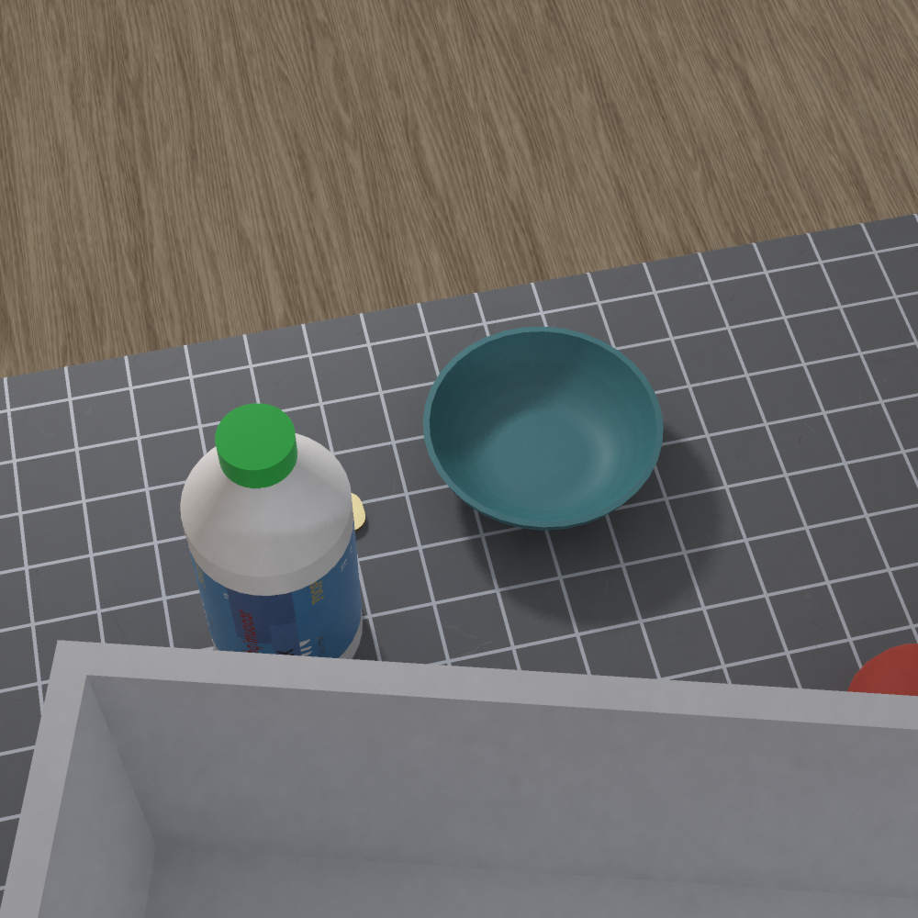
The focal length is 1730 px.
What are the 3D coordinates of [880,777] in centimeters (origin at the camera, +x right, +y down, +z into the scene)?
(14.8, 11.2, 61.0)

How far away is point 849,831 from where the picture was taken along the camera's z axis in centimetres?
65.5

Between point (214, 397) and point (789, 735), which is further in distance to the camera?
point (214, 397)

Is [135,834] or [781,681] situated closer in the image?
[135,834]

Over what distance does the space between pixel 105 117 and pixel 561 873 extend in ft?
5.121

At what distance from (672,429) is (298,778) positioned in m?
0.286

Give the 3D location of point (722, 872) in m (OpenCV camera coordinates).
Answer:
(0.107, 0.168, 0.704)

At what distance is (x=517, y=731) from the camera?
1.960 feet

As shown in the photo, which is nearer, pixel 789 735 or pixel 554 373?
pixel 789 735

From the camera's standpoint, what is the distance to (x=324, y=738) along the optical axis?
0.614m

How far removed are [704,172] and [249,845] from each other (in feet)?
4.829

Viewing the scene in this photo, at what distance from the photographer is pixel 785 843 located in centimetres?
67.1

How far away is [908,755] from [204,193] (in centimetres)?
155.7

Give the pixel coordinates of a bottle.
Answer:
(274, 540)

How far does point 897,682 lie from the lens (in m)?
0.705

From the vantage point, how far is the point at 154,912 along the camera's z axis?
709mm

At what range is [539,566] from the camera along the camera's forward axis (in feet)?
2.622

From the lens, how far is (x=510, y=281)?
195.8 centimetres
